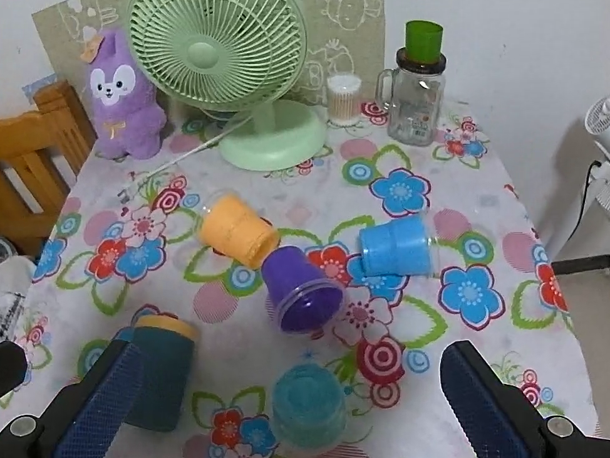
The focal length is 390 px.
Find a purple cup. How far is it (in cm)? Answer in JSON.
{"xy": [300, 287], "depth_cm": 34.7}
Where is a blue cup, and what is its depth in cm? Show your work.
Position in the image: (397, 248)
Endpoints: (360, 253), (429, 243)
Size in pixels = √((429 - 360)² + (253 - 243)²) = 70 px
Real size ≈ 7.3 cm
Distance = focal length × real size / size in pixels = 390 × 7.3 / 70 = 40.7 cm
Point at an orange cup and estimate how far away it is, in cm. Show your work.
Position in the image: (235, 228)
Endpoints: (222, 254), (256, 212)
Size in pixels = √((256 - 222)² + (254 - 212)²) = 54 px
Real size ≈ 6.2 cm
Distance = focal length × real size / size in pixels = 390 × 6.2 / 54 = 44.8 cm
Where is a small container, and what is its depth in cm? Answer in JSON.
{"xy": [344, 98], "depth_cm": 57.3}
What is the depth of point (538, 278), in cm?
39.9
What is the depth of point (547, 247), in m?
0.807
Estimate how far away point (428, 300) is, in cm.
40.2
